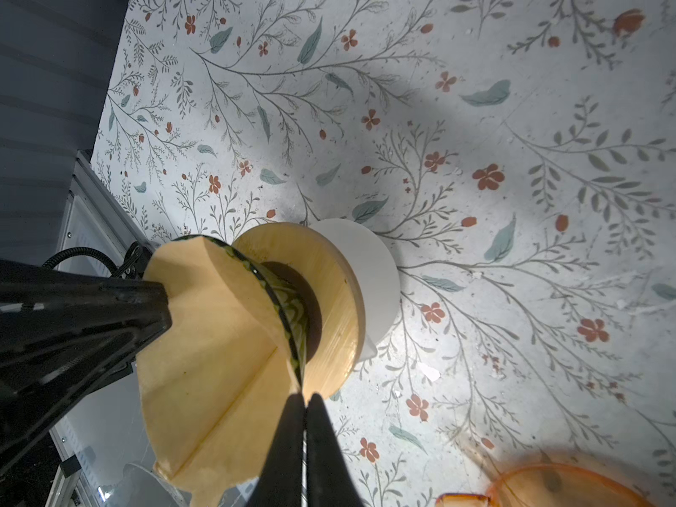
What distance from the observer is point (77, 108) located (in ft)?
1.246

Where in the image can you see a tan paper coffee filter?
[213,342]

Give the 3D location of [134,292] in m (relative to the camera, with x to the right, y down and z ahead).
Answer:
(-0.090, 0.016, 0.116)

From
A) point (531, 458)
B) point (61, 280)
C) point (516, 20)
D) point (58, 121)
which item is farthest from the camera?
point (58, 121)

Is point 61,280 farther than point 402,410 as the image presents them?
No

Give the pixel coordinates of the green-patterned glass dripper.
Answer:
(288,316)

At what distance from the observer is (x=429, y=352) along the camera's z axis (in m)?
0.229

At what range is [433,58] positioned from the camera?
0.671 ft

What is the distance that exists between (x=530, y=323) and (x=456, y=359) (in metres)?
0.052

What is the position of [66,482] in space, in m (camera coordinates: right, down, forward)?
(-0.536, 0.424, 0.510)

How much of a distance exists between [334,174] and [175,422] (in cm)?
19.4

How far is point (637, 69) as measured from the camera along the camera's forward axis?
16.9cm

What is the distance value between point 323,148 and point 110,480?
64.3 centimetres

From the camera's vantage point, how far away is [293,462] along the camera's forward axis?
65 millimetres

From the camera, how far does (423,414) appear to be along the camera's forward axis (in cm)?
23.6

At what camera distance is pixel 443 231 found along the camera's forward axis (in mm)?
215

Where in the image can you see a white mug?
(372, 271)

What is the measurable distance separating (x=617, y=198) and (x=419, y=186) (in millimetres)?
106

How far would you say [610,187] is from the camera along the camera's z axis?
17.9cm

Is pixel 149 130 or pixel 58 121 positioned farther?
pixel 58 121
